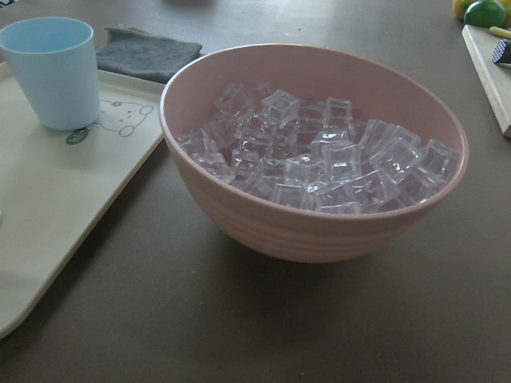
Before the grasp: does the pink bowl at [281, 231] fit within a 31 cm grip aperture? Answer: yes
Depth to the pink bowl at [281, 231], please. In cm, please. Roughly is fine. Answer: The depth is 18 cm.
